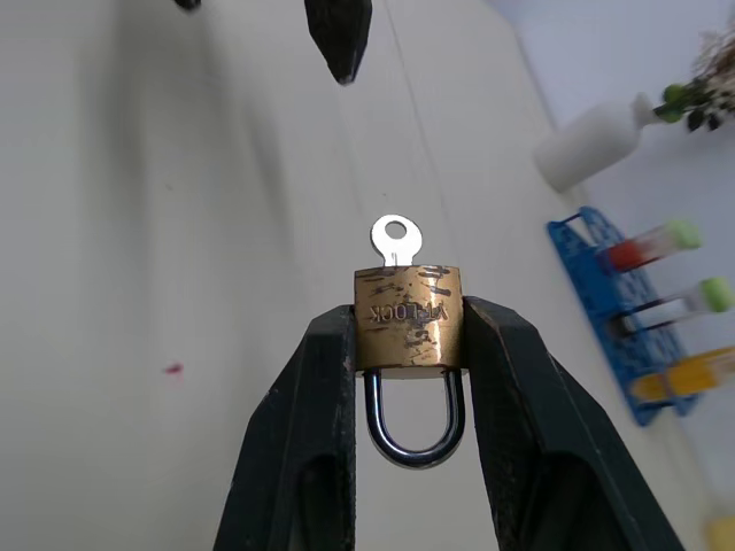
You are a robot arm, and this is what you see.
The point at (303, 372) or the point at (240, 184): which one is nearer the camera?
The point at (303, 372) is closer.

Find the depth of the point at (549, 82).
Roughly 81.8 cm from the viewpoint.

So how far away from us is the point at (85, 44) in this picture?
21.0 cm, roughly.

What depth would a depth sensor at the camera report for the point at (105, 184)?
The camera is 18.9 cm from the point at (105, 184).

Find the real distance, not the image one, between the point at (696, 115) and the point at (85, 44).
Roughly 64.4 cm in a straight line.

the depth at the point at (311, 168)?
Somewhere near 28.8 cm.

